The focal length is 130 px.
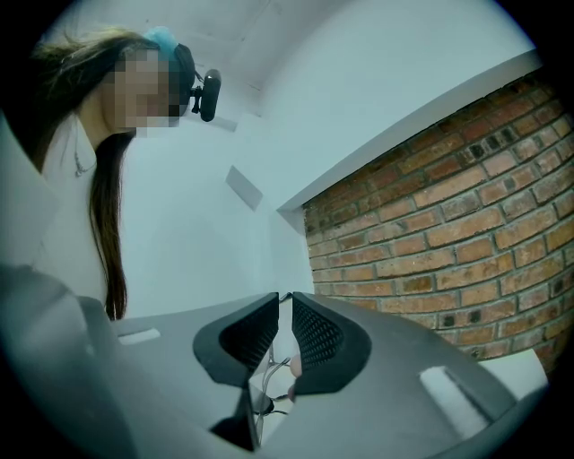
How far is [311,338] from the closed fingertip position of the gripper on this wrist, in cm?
4.4

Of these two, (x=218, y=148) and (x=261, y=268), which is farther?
(x=218, y=148)

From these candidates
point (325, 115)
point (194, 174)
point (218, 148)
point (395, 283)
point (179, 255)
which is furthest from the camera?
point (218, 148)

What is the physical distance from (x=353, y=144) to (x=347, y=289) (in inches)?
19.55

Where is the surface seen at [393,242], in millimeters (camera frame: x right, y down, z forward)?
(330, 47, 361)

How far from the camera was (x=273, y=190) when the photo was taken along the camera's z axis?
2.156 ft

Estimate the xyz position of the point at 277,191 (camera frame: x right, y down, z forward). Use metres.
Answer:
(-0.048, -0.172, 0.630)

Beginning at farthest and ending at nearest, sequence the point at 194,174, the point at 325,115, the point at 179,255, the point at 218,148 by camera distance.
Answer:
the point at 218,148 → the point at 194,174 → the point at 179,255 → the point at 325,115

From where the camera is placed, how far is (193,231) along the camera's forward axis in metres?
0.548

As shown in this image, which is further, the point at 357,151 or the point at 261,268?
the point at 261,268

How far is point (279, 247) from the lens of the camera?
0.620 metres

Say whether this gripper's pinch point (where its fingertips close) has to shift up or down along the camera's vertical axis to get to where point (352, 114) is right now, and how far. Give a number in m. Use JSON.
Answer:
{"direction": "up", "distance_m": 0.399}

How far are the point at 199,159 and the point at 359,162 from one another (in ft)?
2.667

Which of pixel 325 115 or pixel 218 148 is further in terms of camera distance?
pixel 218 148

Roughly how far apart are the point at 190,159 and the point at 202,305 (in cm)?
76.6

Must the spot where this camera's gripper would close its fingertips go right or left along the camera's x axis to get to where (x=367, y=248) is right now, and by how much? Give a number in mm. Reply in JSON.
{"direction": "right", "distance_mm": 284}

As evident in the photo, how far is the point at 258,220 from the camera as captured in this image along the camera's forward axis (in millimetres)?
689

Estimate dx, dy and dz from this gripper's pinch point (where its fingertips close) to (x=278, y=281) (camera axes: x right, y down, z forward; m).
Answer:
(-0.033, 0.181, 0.463)

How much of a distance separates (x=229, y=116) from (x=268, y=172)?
0.683 meters

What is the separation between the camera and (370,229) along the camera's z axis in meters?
0.428

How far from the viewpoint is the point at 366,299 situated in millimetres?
402

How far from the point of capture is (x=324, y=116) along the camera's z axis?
16.02 inches

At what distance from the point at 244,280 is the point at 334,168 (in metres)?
0.581

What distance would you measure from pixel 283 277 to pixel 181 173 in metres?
0.755

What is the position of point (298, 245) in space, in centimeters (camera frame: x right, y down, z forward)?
(5.2, 8.7, 66.4)

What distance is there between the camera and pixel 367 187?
1.469ft

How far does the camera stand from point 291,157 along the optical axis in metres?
0.553
